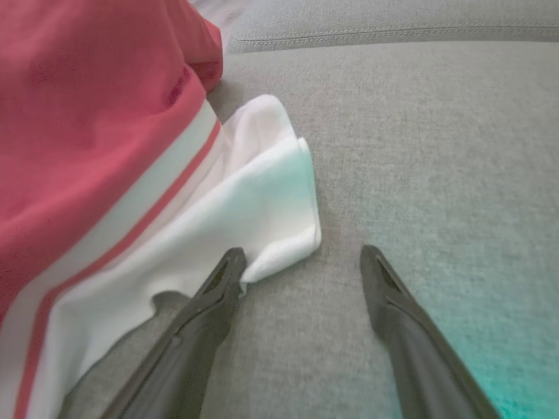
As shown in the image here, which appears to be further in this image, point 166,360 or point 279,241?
point 279,241

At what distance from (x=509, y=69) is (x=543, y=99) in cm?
3.9

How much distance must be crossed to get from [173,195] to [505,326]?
0.110 metres

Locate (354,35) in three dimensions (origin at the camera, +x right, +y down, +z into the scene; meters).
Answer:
(0.097, -0.223, 0.377)

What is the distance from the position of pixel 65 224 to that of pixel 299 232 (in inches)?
2.72

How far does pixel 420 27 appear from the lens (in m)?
0.352

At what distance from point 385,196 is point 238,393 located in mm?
85

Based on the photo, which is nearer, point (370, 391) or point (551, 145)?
point (370, 391)

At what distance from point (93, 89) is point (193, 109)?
30mm

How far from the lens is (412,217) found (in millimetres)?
102

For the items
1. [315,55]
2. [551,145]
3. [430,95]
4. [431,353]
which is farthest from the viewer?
[315,55]

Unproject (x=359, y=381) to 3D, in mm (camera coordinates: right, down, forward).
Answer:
(21, 46, 72)

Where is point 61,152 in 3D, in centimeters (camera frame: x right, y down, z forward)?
(-6.7, -1.7, 9.2)

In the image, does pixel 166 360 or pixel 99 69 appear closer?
pixel 166 360

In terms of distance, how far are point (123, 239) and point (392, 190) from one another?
0.097 m

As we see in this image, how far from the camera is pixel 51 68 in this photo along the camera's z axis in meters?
0.087

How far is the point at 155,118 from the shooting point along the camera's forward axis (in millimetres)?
97

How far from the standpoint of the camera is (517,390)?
2.51 inches

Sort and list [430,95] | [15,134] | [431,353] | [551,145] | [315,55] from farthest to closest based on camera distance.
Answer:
1. [315,55]
2. [430,95]
3. [551,145]
4. [15,134]
5. [431,353]

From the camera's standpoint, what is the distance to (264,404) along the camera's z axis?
73 millimetres

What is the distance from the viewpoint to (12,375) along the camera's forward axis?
0.080m

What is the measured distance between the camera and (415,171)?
0.117 metres

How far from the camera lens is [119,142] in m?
0.093
